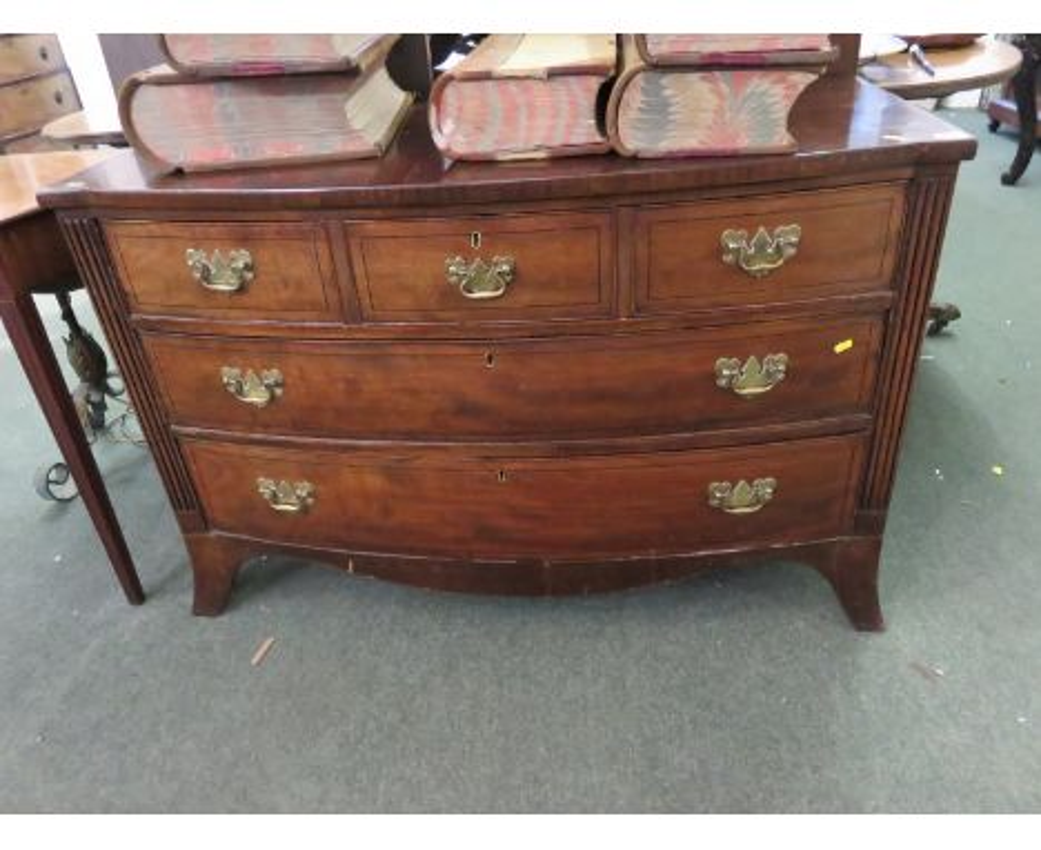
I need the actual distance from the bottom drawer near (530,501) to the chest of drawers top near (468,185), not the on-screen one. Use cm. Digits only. 49
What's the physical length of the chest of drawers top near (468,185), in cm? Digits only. 114
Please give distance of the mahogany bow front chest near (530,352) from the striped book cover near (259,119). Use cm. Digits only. 46
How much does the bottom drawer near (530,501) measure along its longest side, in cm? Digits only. 95
